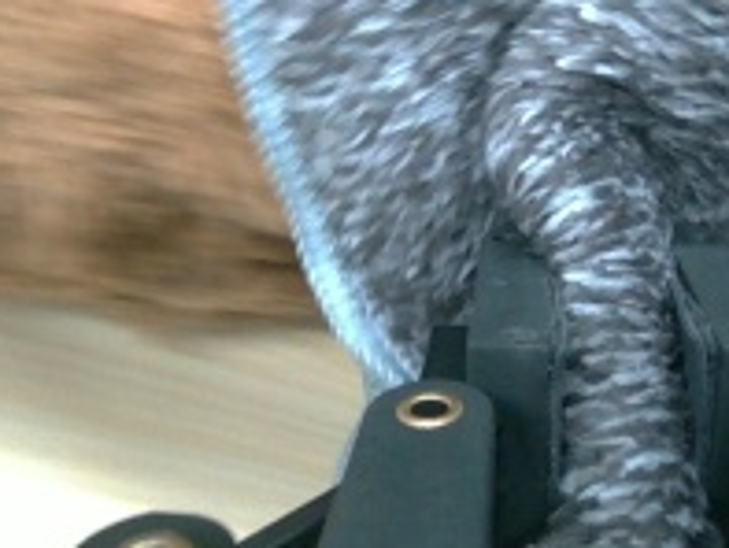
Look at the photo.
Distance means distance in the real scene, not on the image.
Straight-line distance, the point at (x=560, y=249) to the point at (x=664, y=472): 25 millimeters.
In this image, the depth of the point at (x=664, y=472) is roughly 72 millimeters.
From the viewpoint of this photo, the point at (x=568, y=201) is 83 millimeters away.
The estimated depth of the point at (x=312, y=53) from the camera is 93 millimeters.
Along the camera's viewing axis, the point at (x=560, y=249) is 84 millimeters out.
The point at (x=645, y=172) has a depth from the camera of 85 millimeters.
